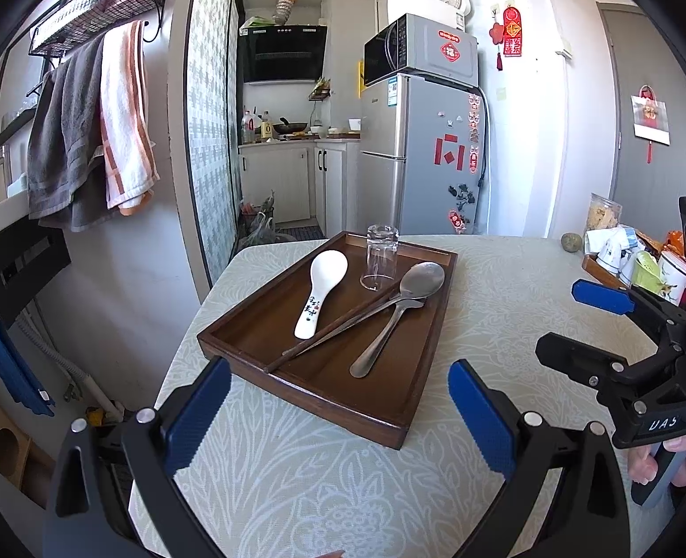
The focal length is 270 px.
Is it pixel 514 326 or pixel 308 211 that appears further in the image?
pixel 308 211

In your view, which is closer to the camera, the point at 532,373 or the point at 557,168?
the point at 532,373

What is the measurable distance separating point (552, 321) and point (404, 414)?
0.255m

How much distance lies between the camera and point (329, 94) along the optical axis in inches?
72.70

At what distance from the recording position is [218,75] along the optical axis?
1.027 meters

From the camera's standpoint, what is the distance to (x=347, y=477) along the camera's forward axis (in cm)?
13.5

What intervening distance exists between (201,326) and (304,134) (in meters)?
2.081

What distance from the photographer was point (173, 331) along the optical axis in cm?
67.7

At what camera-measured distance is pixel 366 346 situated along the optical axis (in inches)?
8.93

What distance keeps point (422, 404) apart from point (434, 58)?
103.7 centimetres

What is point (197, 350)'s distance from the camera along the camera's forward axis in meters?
0.227

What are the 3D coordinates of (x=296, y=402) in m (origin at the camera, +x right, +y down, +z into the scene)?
(-0.033, 0.087, 0.176)

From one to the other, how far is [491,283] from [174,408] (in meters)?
0.384

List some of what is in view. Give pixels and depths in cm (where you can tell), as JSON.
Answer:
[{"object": "jar", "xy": [603, 216]}, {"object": "small round stone", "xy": [570, 242]}, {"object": "upturned clear glass", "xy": [381, 257]}, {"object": "metal spoon", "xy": [428, 281], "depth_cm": 28.5}, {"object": "white ceramic spoon", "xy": [320, 292], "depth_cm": 27.8}, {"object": "dark wooden tray", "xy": [397, 416], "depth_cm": 14.6}]

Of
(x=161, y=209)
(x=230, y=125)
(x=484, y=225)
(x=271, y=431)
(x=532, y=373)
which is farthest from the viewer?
(x=230, y=125)

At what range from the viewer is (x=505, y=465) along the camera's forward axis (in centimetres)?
5.6

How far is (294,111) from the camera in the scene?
2.136 metres

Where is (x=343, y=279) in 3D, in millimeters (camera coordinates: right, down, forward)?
(0, 0, 328)
